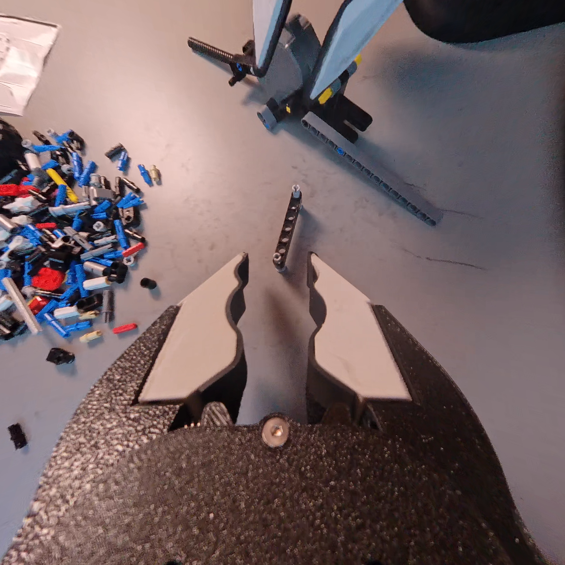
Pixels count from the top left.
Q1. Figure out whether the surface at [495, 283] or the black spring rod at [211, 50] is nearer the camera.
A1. the surface at [495, 283]

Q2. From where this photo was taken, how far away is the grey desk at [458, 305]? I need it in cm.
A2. That's 15.5 centimeters.

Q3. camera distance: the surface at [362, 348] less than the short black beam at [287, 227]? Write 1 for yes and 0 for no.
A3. 1

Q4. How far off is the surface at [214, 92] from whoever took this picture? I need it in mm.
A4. Roughly 205 millimeters from the viewpoint.

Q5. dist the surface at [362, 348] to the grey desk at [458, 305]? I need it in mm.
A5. Approximately 118 millimeters.

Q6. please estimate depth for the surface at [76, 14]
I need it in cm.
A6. Around 23.5 centimeters.

